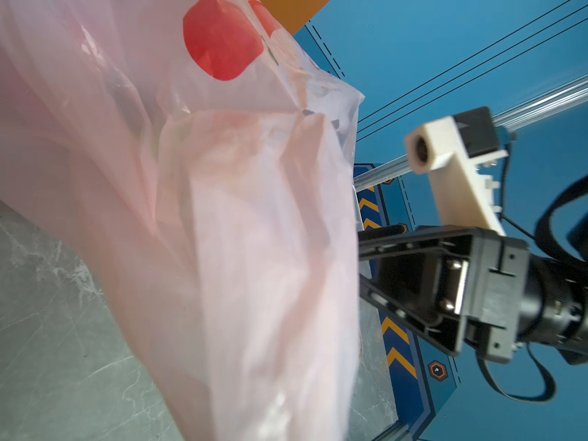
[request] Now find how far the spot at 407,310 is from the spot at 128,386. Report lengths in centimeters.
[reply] 24.9
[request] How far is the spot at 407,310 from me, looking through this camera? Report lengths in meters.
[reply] 0.156
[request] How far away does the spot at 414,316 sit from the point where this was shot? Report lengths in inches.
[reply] 6.0
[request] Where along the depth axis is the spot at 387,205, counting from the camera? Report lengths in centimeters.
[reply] 95.0
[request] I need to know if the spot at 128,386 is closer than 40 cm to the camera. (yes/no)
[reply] yes
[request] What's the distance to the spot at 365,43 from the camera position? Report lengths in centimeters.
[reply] 56.8
